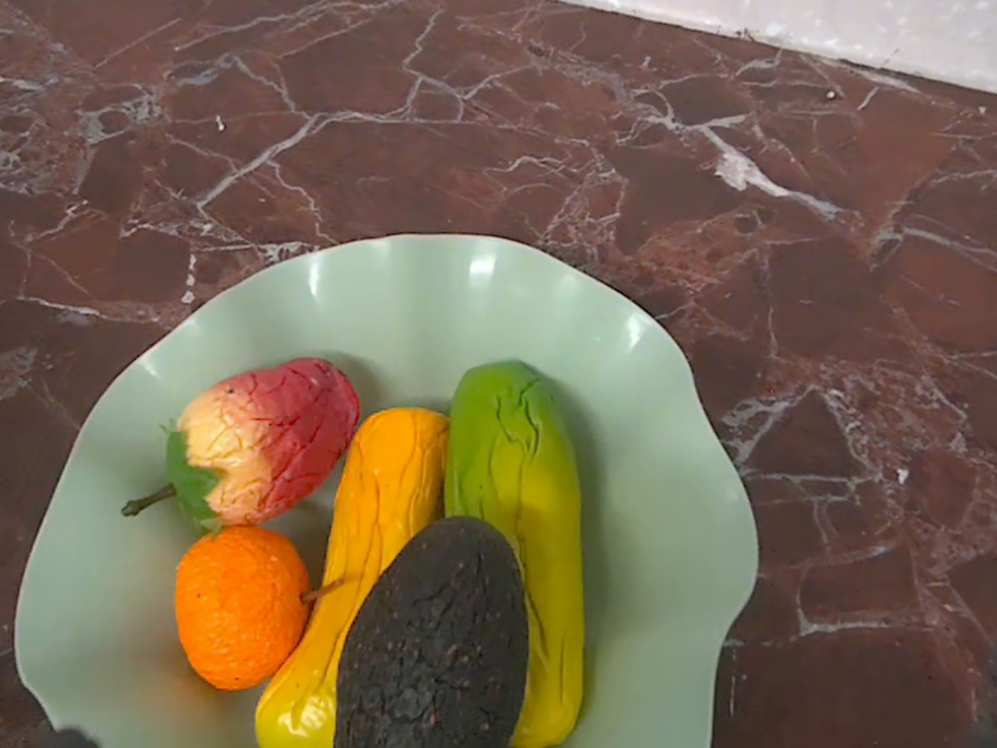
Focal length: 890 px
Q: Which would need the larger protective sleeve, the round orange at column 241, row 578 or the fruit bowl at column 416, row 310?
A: the fruit bowl
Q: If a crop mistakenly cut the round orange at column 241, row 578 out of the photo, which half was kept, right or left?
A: right
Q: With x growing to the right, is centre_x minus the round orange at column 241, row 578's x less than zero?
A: no
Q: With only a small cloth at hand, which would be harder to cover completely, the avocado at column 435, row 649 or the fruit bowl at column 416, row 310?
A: the fruit bowl
